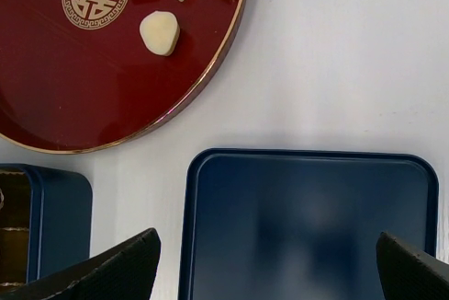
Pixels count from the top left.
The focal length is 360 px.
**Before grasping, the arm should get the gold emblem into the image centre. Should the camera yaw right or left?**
left

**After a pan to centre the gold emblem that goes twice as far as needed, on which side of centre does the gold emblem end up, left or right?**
right

